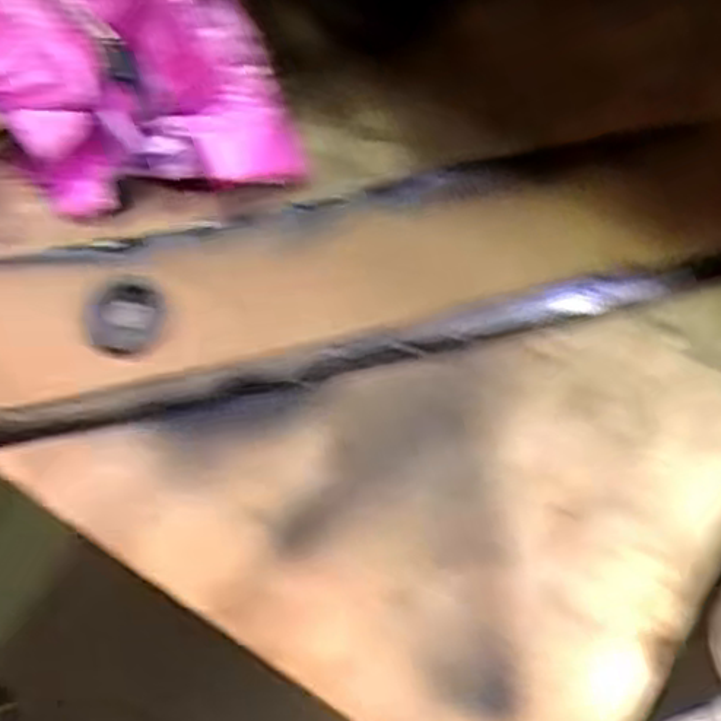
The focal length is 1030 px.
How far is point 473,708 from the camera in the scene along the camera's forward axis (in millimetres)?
946

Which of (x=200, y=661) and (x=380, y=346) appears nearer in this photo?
(x=380, y=346)

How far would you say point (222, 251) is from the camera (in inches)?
45.68

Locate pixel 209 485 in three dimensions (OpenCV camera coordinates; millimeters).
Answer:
(-152, 126, 1050)

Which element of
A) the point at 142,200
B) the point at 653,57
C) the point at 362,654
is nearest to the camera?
the point at 362,654

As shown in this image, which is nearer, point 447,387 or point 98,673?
point 447,387

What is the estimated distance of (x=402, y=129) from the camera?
1268 millimetres

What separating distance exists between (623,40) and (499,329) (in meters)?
0.554

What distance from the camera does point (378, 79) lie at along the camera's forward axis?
1262 mm

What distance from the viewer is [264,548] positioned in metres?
1.028

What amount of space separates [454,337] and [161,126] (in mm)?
429

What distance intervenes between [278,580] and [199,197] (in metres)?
0.453

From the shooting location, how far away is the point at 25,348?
3.618ft

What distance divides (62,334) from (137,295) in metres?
0.091

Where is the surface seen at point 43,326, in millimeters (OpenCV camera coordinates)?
(-344, -37, 1118)

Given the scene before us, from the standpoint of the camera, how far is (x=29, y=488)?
1.036 meters

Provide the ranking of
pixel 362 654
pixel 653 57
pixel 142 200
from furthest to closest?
pixel 653 57 → pixel 142 200 → pixel 362 654

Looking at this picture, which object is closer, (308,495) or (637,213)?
(308,495)

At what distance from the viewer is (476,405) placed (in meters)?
1.071

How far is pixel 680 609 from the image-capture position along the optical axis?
3.215 feet

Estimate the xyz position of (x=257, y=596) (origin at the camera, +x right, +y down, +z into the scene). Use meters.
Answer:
(-0.099, 0.227, 1.006)

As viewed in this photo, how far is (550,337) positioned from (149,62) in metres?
0.607

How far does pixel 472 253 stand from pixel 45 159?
1.683ft
